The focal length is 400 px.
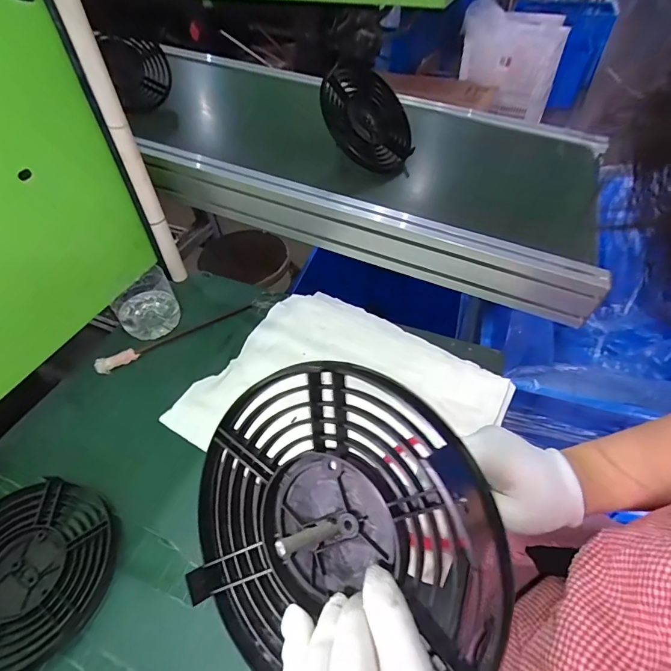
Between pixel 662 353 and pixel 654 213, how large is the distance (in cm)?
33.5

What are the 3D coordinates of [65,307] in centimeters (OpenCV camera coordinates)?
(-46.4, -4.8, 68.5)

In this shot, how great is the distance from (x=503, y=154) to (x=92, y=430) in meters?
0.969

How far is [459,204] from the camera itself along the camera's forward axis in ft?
3.685

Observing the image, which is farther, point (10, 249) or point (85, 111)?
point (10, 249)

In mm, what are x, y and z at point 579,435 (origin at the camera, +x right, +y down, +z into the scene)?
(372, 152, 605)

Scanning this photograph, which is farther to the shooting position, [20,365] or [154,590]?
[20,365]

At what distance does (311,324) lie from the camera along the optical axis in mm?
635

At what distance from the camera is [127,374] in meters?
0.591

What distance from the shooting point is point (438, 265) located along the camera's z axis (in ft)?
1.951

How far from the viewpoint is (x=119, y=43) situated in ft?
2.428

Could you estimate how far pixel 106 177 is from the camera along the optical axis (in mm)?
573

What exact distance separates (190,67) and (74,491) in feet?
3.505

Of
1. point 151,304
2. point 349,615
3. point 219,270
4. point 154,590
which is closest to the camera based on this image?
point 349,615

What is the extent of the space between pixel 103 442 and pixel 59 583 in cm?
16.2

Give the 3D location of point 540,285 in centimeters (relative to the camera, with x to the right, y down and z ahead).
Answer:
(28.5, -7.0, 55.2)

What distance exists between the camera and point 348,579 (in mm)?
219

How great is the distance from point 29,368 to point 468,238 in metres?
0.763

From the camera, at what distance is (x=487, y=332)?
650 millimetres

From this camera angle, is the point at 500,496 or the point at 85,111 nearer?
the point at 500,496

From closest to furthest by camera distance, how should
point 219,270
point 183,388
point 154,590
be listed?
point 154,590
point 183,388
point 219,270

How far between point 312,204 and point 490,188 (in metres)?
0.631

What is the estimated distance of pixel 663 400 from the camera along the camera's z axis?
54.3cm
